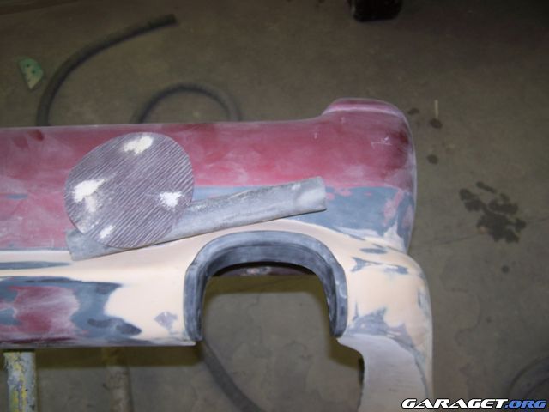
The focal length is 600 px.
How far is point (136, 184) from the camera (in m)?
0.692
